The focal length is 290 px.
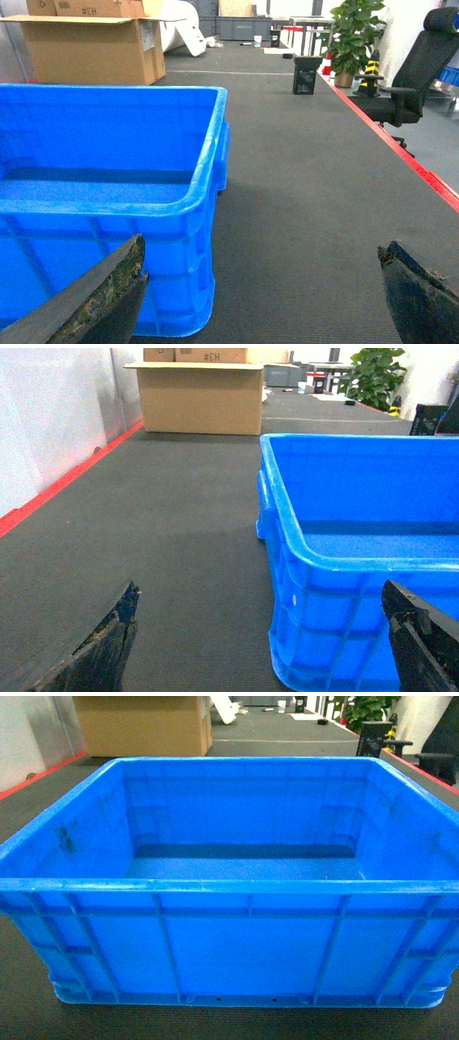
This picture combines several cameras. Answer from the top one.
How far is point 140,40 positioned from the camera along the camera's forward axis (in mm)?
1072

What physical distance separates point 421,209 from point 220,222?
33.3cm

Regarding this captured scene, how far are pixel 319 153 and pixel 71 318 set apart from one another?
0.649 meters

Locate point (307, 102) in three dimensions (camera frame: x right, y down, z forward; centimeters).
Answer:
(25.5, -26.6, 101.0)

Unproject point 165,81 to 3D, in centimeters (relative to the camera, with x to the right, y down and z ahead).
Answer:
(-30.2, -42.3, 125.9)

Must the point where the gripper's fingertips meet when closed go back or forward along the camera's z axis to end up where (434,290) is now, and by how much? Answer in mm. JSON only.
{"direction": "back", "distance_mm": 25}

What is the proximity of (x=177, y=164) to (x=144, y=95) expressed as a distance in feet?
0.447

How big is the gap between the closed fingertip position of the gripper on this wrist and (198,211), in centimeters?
12.5

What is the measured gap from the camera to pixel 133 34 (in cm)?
105.1

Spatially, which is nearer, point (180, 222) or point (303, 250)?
point (180, 222)

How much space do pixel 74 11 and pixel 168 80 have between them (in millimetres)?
411

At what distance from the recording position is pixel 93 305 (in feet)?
0.230

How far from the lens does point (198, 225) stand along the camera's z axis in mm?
225

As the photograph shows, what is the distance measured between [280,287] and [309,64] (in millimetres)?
905

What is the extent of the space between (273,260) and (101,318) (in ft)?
1.048

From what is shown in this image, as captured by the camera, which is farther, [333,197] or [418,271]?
[333,197]

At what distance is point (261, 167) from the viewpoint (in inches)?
23.61

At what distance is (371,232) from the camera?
422 mm

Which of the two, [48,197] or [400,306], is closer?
[400,306]

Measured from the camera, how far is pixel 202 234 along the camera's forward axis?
0.790ft

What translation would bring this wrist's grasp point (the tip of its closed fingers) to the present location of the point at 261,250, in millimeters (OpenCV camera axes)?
(28, 76, 289)

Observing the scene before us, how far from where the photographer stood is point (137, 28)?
1043mm

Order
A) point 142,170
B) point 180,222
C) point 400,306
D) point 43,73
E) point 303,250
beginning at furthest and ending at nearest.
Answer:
point 43,73 → point 142,170 → point 303,250 → point 180,222 → point 400,306

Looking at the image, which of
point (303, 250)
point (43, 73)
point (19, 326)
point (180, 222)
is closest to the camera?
point (19, 326)

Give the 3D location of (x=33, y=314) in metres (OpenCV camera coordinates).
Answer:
(-0.046, 0.032, 0.066)

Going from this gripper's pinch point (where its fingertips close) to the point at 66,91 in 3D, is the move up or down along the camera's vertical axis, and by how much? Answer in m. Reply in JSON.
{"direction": "up", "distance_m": 0.165}

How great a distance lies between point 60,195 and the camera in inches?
19.17
